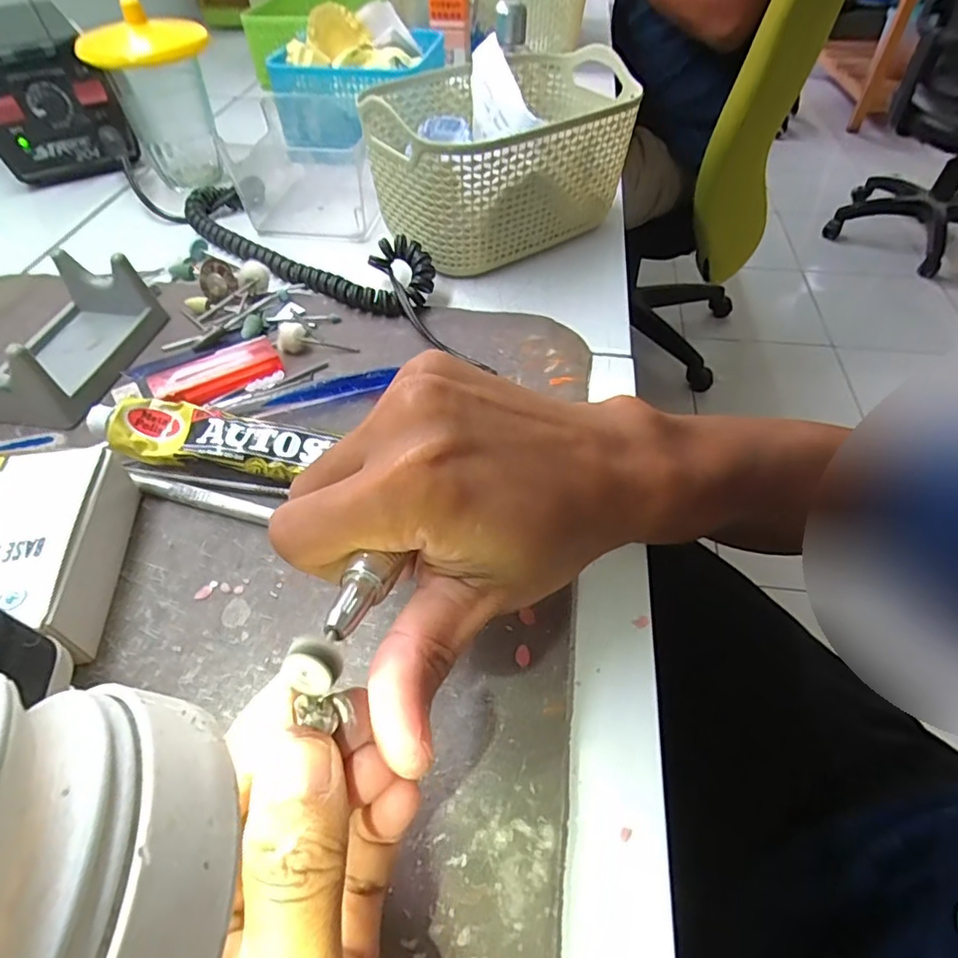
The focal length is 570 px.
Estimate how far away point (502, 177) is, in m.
0.34
